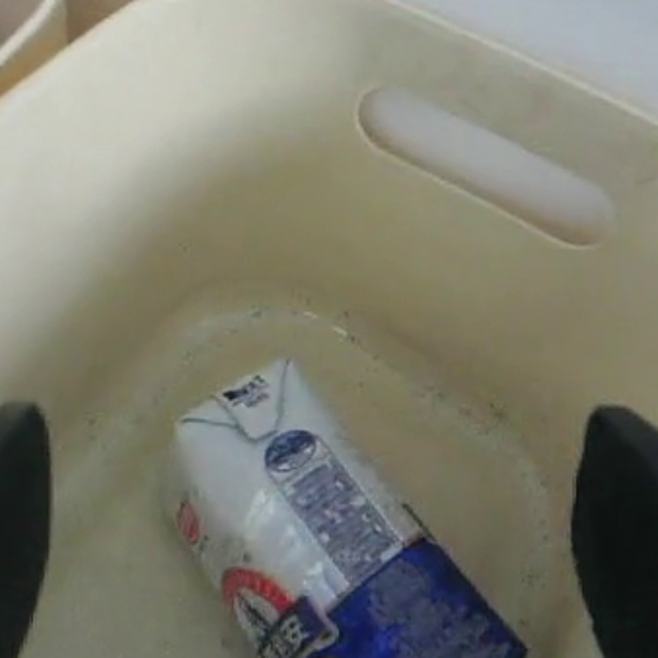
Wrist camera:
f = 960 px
the circle bin at (90, 255) side-to-side offset (millimetres) = left by 64
